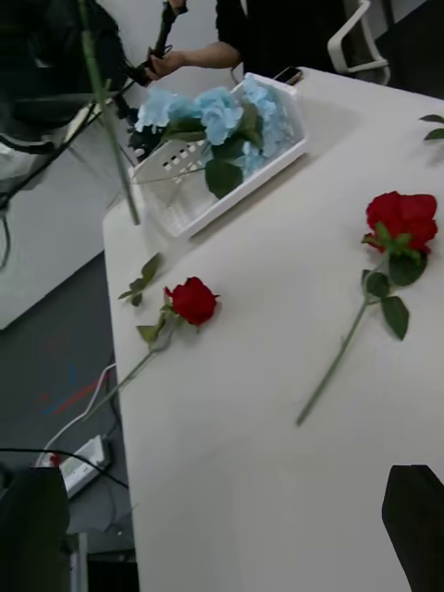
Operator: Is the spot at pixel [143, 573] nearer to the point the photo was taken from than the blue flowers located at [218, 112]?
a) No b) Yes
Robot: b)
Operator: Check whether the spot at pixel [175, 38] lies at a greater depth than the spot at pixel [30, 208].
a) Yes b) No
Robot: b)
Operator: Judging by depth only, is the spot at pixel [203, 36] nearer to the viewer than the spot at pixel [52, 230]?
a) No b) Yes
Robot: b)
